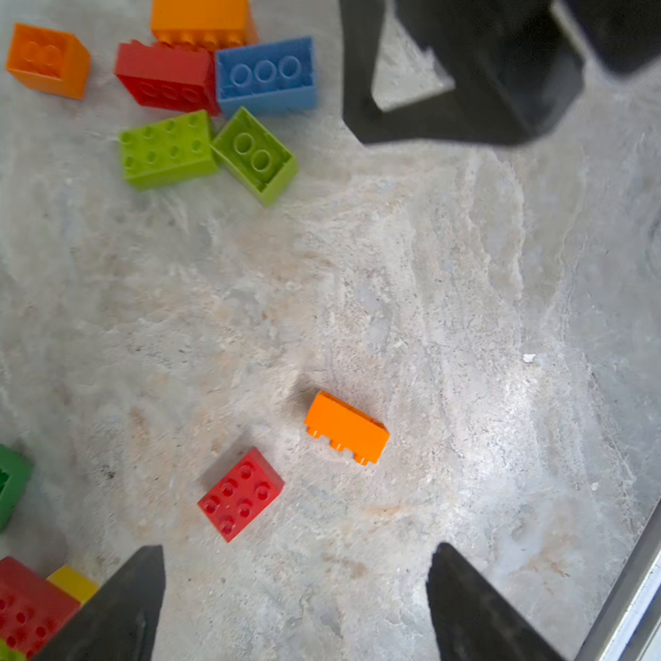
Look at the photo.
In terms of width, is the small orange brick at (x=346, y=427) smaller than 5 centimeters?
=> Yes
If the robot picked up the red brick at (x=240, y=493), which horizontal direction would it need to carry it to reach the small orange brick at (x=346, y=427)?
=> Right
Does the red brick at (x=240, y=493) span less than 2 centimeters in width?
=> No
